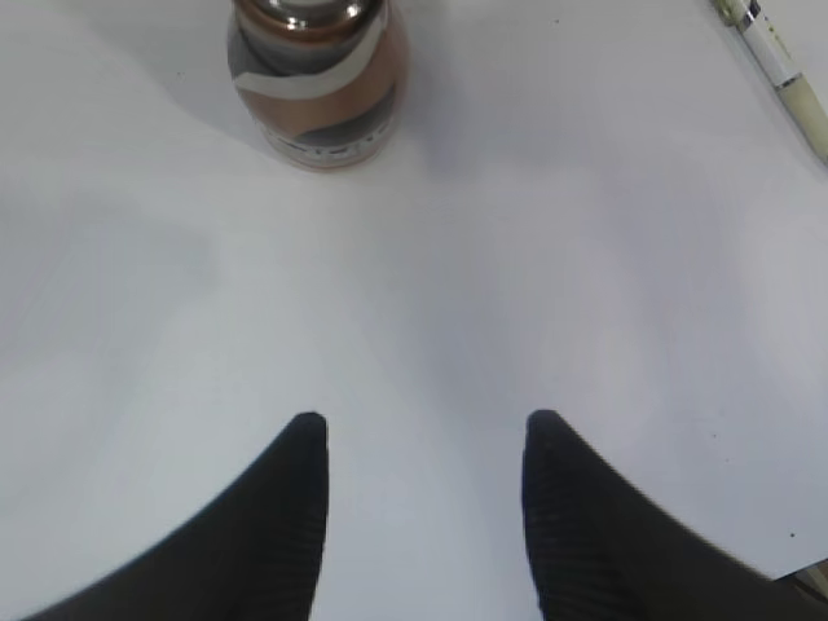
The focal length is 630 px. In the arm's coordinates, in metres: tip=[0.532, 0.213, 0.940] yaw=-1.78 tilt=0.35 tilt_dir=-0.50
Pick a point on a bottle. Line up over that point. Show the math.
Bottle: pixel (318, 73)
Spot straight below the gripper: (382, 348)
Error right in the image ≈ -0.023 m
Error up in the image ≈ 0.087 m
Image right, in the arm's axes = (cos(yaw), sin(yaw)) = (cos(-1.78), sin(-1.78)) = (-0.208, -0.978)
Image up, in the arm's axes = (-sin(yaw), cos(yaw)) = (0.978, -0.208)
Move = error right * image right + error up * image up = -0.023 * (-0.208, -0.978) + 0.087 * (0.978, -0.208) = (0.090, 0.004) m
New position = tip + move = (0.532, 0.213) + (0.090, 0.004) = (0.622, 0.217) m
Distance to move = sqrt(0.090^2 + 0.004^2) = 0.090 m
Lined up before moving (within 0.02 m)? 0.090 >= 0.02, so no
